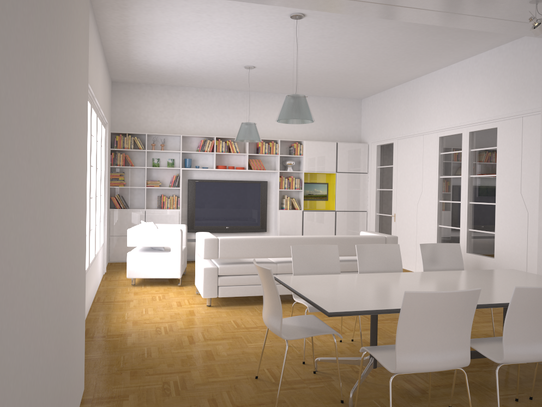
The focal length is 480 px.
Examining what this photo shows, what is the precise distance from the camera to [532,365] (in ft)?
13.5

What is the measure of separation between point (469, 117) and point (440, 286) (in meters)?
4.40

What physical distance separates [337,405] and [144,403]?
130cm

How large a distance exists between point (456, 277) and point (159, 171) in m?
6.80

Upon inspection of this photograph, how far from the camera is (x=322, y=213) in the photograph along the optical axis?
10284 millimetres

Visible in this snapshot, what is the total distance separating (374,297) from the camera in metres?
3.35

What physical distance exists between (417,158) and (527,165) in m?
2.57

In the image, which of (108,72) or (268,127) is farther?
(268,127)

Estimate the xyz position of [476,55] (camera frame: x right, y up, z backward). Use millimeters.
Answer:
(3062, 2208, -7177)

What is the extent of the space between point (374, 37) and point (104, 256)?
5.37 meters

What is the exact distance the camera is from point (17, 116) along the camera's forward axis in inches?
56.9

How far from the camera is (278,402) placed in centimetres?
333

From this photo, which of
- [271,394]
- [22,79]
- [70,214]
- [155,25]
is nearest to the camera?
[22,79]

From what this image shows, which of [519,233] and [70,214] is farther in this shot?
[519,233]

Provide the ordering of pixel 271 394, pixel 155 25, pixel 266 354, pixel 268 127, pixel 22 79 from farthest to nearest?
pixel 268 127 > pixel 155 25 > pixel 266 354 > pixel 271 394 > pixel 22 79

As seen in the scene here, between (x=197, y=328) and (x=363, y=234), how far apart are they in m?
3.08

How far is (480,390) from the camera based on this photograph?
3.59 m

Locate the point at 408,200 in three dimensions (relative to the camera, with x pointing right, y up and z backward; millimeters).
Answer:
(2549, 57, -8956)

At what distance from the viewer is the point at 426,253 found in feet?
16.1

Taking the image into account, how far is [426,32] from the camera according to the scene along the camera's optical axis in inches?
243

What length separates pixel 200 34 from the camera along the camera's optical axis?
640cm

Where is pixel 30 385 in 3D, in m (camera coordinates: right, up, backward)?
(-0.84, -0.63, -1.70)

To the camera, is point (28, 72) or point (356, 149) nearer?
point (28, 72)
